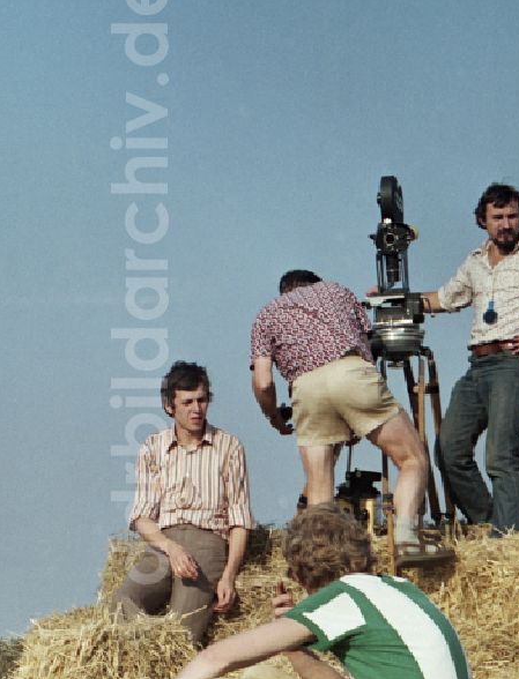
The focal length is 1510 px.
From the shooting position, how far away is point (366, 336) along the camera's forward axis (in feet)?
25.7

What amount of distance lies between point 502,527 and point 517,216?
5.68ft

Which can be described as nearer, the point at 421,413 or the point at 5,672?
the point at 5,672

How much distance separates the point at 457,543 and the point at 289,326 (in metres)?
1.36

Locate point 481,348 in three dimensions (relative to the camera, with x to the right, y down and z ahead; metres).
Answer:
(1.24, 0.05, 8.57)

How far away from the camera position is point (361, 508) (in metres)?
7.91

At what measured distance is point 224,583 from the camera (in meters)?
7.20

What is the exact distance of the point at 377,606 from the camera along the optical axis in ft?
13.6

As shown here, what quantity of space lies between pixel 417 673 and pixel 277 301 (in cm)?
382

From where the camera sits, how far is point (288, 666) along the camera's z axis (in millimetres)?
4846

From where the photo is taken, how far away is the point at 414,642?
414 cm

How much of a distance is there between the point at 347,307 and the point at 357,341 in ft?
0.60

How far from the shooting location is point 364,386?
7550mm

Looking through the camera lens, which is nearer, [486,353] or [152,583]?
[152,583]

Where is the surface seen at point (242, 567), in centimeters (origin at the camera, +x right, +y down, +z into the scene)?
(-9, 114, 766)

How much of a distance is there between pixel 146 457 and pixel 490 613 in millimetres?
1808

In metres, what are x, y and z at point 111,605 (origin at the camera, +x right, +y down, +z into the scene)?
(-0.74, 1.33, 7.59)

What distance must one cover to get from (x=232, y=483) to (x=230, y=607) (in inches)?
23.2

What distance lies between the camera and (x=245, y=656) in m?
4.18

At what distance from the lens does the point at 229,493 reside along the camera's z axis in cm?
734
